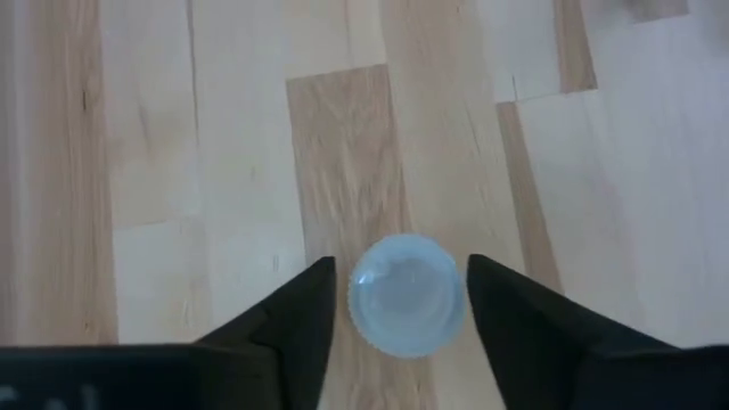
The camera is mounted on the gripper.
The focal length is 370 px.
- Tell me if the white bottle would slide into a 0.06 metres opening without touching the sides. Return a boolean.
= True
